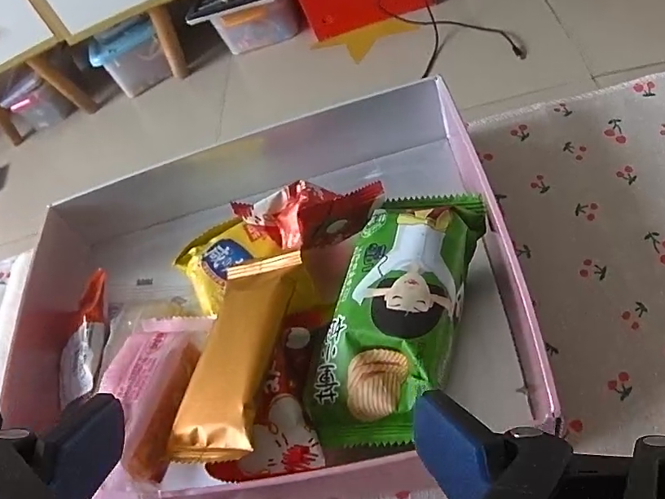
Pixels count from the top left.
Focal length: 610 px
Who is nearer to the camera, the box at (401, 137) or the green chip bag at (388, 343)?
the green chip bag

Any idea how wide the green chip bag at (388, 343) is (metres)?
0.049 m

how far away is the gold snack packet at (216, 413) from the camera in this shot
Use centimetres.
22.9 cm

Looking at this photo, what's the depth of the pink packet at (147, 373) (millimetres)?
256 mm

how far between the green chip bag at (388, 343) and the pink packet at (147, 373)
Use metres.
0.103 m

